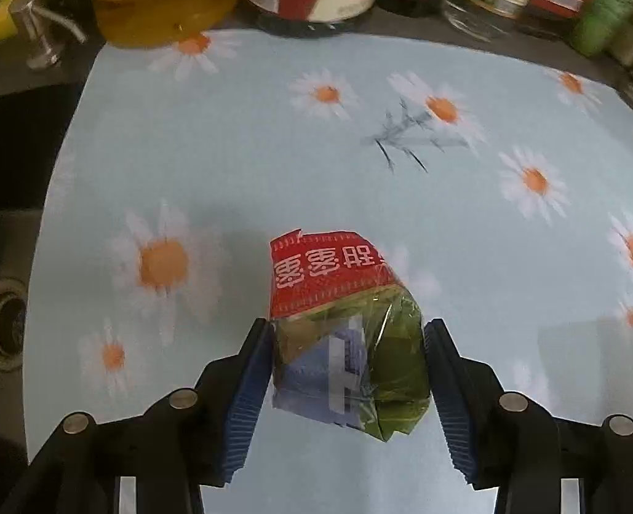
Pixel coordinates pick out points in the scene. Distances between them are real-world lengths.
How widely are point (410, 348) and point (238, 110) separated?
0.546ft

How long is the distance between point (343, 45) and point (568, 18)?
8.58 inches

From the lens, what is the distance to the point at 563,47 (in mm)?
265

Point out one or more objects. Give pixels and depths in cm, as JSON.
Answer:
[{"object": "smaller red-and-green snack wrapper", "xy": [344, 340], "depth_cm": 10.9}]

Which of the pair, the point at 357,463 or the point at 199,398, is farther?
the point at 357,463

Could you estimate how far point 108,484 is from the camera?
0.208 feet

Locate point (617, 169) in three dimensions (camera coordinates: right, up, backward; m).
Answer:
(0.235, 0.066, -0.224)

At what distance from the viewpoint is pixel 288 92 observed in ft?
0.703

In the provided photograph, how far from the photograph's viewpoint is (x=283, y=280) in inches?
4.84

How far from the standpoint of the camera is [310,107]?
21.2 cm

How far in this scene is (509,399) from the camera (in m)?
0.074

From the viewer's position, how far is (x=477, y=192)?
203 millimetres

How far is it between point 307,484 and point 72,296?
0.146m

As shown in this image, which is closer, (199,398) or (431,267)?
(199,398)

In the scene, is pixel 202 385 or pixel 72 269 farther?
pixel 72 269

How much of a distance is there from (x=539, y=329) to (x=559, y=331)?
0.050ft

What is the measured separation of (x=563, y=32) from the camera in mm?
255

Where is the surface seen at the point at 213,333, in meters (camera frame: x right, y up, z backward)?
(-0.048, -0.035, -0.169)
